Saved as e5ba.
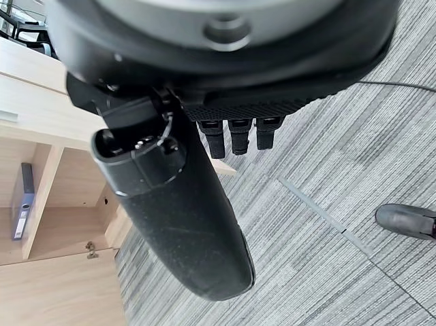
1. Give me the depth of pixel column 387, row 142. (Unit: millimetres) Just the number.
509
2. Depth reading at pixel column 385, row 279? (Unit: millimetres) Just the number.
476
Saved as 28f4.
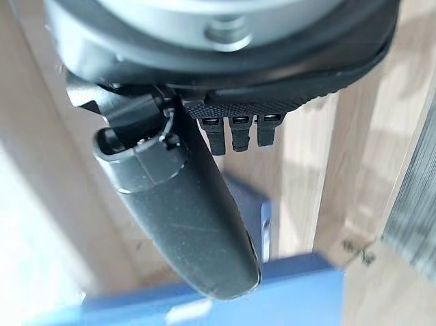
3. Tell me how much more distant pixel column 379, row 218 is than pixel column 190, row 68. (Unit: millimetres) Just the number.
638
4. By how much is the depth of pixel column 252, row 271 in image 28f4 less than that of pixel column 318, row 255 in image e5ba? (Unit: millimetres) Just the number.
490
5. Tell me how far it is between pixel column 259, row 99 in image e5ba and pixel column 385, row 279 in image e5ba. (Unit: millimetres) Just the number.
623
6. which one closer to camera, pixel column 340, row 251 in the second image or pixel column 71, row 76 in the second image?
pixel column 71, row 76 in the second image
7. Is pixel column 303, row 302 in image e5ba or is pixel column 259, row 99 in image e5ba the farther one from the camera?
pixel column 303, row 302 in image e5ba
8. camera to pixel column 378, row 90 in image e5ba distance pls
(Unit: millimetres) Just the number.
532
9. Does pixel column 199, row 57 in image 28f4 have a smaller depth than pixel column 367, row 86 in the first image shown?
yes
